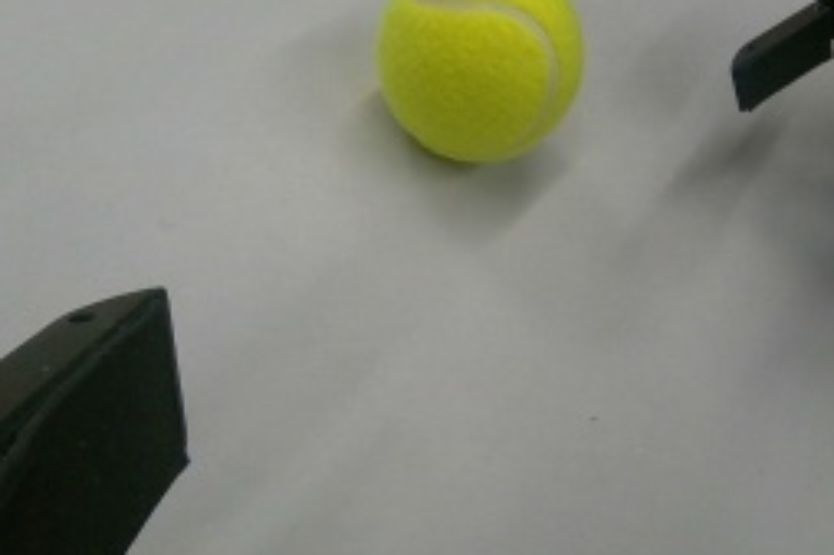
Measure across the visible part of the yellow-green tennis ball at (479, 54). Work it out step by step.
Actual span ~ 6.2 cm
Edges: (379, 54), (582, 54)
Apparent span = 582 - 379 = 203 px
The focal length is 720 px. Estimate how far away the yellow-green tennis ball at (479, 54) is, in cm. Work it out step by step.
Depth = focal length * actual span / apparent span = 720 * 6.2 / 203 = 22.0 cm
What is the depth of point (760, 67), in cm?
26.3
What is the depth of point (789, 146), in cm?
32.6
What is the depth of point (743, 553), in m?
0.217
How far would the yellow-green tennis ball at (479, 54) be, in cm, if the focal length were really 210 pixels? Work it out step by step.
Depth = focal length * actual span / apparent span = 210 * 6.2 / 203 = 6.4 cm
